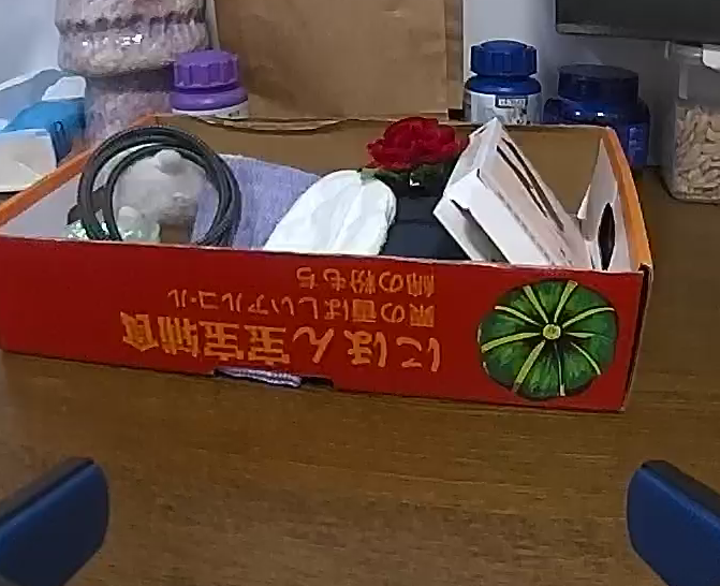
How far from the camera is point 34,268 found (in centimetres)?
36.2

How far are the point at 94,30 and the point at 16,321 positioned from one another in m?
0.303

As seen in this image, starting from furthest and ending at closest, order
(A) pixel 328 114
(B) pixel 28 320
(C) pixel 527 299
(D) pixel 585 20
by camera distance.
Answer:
(A) pixel 328 114 > (D) pixel 585 20 > (B) pixel 28 320 > (C) pixel 527 299

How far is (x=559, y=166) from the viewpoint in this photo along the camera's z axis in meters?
0.509

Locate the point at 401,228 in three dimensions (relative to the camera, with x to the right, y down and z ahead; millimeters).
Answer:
(20, -32, 388)

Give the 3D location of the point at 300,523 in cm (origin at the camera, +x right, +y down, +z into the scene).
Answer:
(-2.2, 8.4, 28.4)

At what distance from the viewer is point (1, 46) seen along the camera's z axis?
2.477 feet

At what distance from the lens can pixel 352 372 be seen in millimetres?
351

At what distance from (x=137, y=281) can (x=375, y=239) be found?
10.9 centimetres

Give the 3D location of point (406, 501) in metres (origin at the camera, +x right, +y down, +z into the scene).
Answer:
(0.017, 0.078, 0.292)

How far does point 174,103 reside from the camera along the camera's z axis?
1.986 feet

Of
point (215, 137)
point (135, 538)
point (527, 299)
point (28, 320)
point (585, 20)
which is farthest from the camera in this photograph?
point (215, 137)

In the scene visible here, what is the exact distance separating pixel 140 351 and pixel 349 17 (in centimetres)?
33.4

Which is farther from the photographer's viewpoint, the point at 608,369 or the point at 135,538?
the point at 608,369

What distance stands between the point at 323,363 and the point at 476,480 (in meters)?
0.089

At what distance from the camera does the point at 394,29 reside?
58.3 centimetres

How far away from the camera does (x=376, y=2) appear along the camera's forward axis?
0.577 m

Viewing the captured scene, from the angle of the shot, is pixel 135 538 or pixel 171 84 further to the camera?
pixel 171 84

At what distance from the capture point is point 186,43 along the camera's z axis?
616 mm

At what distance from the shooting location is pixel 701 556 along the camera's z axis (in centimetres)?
10.3

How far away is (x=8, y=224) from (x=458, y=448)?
25.7 centimetres

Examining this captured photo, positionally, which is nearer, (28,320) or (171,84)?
(28,320)

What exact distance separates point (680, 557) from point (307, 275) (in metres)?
0.237
